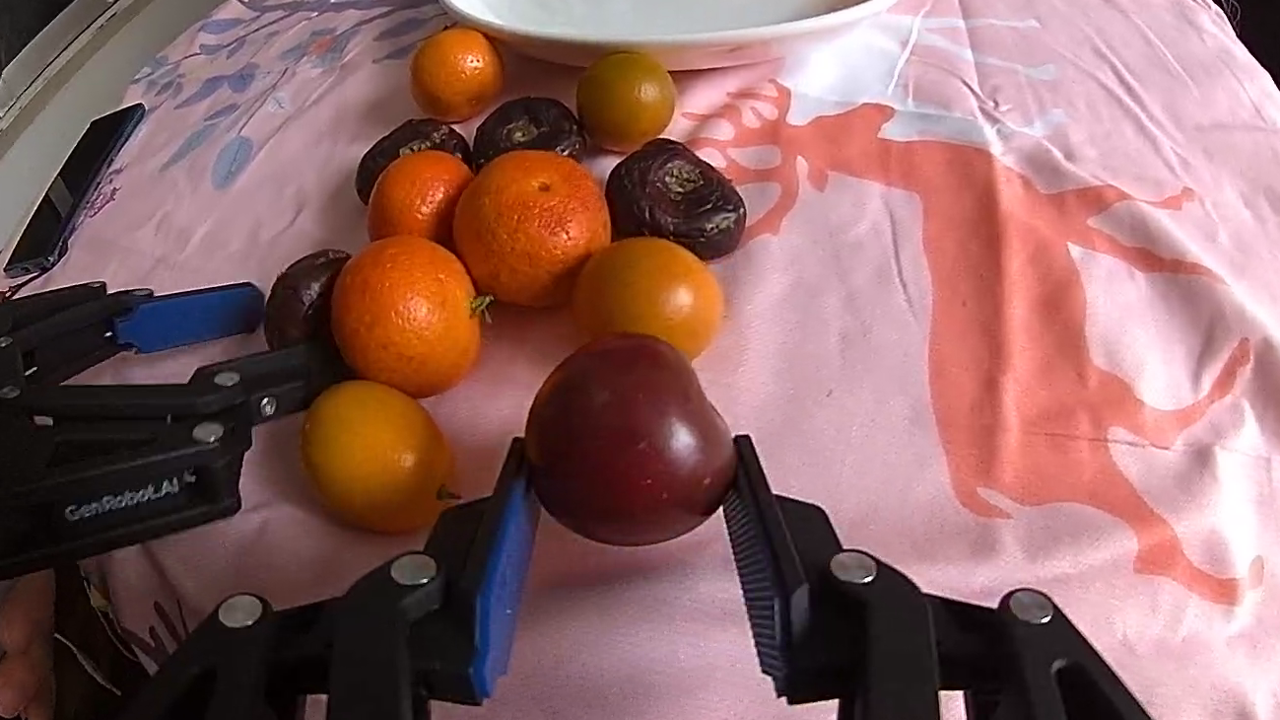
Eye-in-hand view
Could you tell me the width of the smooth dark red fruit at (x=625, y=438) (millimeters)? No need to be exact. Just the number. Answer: 35
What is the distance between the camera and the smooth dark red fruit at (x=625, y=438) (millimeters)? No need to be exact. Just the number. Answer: 98
